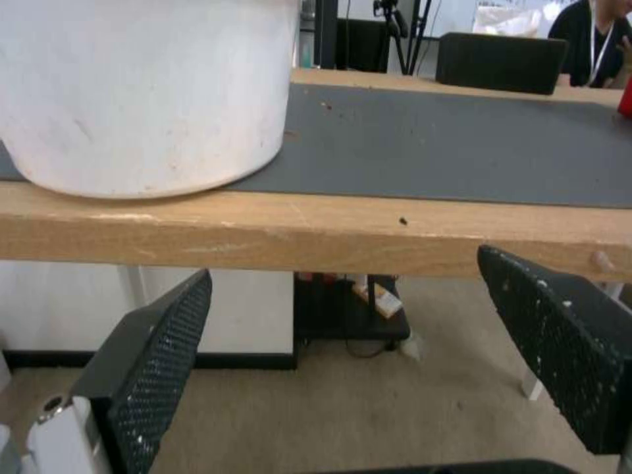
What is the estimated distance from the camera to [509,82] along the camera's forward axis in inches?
25.87

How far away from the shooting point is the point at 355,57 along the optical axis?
2421 mm

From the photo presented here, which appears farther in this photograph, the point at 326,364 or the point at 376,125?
the point at 326,364

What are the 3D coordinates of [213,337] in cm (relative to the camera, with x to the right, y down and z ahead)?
(-34.4, 24.8, 107.4)

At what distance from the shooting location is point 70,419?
0.198ft

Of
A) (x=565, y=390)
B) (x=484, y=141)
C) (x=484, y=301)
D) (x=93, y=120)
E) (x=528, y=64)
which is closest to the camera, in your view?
(x=565, y=390)

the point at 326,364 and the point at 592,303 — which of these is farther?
the point at 326,364

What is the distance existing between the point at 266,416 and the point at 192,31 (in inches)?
38.20

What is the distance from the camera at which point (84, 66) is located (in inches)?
5.58

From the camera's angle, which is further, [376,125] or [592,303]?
[376,125]

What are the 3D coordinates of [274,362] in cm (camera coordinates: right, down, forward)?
(-14.2, 31.9, 110.6)

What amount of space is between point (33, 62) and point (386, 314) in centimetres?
119.7

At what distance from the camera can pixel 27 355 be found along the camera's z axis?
1.072 meters

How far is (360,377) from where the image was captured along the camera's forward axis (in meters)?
1.106

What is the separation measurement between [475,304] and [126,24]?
5.102 feet

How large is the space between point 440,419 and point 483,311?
561mm

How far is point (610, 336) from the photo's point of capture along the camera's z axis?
0.069 metres

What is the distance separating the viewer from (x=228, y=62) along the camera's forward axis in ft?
0.548

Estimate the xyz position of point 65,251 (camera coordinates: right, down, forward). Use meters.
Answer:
(-0.141, 0.005, 0.178)

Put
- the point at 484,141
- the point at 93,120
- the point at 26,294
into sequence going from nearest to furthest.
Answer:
the point at 93,120
the point at 484,141
the point at 26,294

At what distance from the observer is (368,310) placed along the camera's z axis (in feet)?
4.154

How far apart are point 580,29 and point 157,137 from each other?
7.232 ft

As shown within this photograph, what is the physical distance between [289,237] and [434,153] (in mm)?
169
